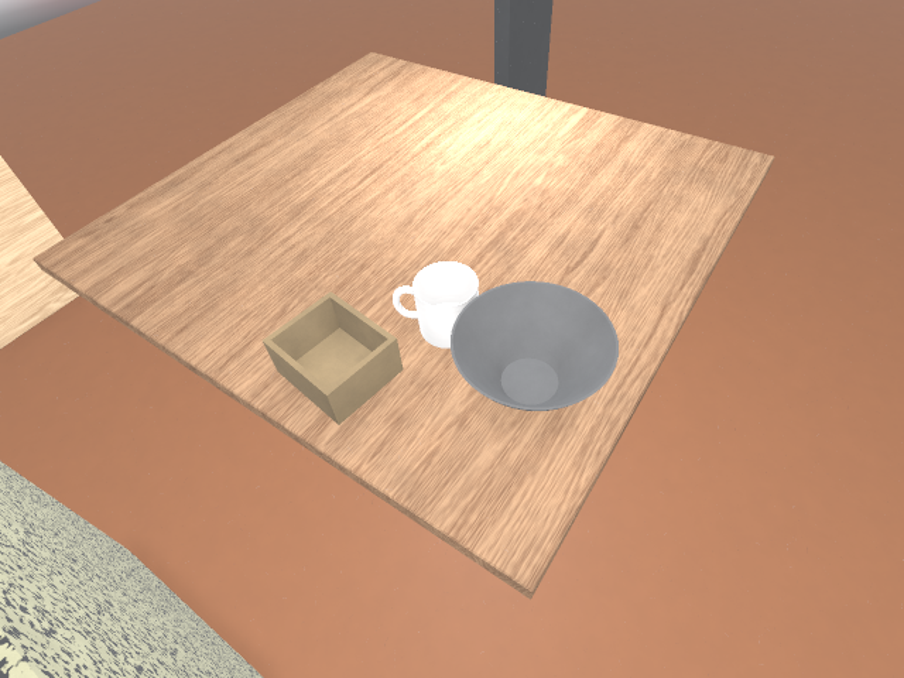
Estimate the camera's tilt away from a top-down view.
about 40°
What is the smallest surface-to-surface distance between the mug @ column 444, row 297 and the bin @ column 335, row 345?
about 5 cm
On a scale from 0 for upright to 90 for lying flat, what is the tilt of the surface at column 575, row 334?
about 35°
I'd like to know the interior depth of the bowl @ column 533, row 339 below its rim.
about 8 cm
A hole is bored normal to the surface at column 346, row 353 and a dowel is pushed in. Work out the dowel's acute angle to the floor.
about 90°
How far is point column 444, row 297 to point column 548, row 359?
about 18 cm
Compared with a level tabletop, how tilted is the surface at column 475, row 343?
about 55°
